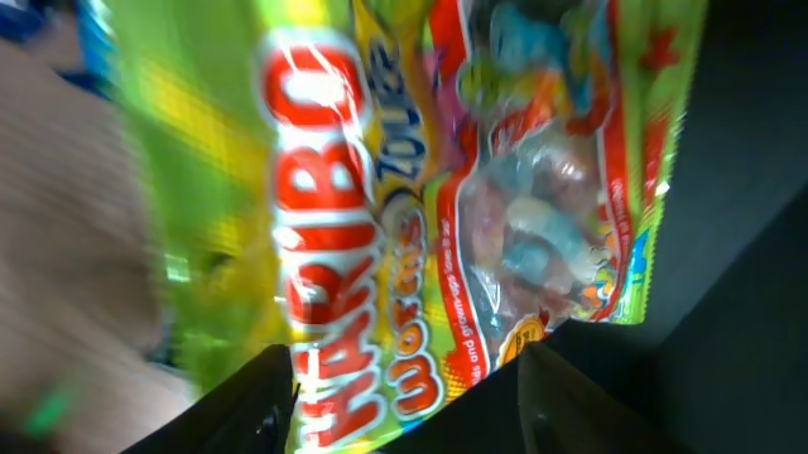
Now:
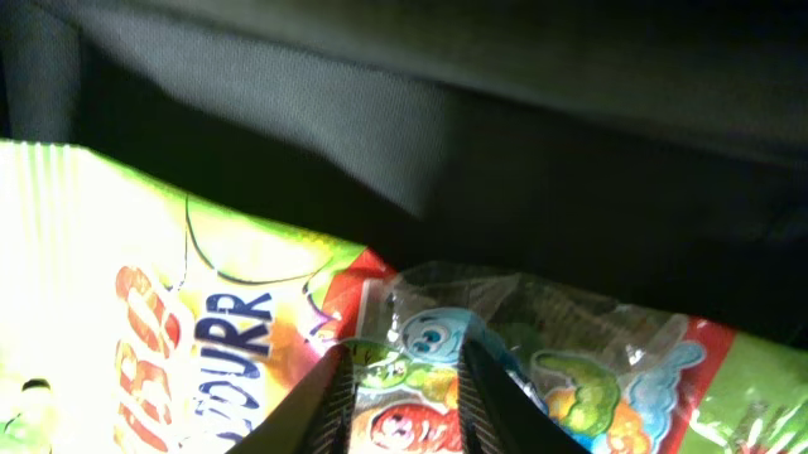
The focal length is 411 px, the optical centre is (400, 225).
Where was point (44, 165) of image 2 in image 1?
out of view
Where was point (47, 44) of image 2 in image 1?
out of view
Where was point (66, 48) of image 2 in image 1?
out of view
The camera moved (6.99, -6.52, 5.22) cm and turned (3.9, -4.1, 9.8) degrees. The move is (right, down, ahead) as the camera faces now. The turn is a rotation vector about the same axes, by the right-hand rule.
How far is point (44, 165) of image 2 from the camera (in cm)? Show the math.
In image 1: out of view, so can't triangulate
Estimated depth ≈ 10.8 cm
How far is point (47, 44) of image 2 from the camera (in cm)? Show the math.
In image 1: out of view, so can't triangulate
Estimated depth ≈ 10.0 cm
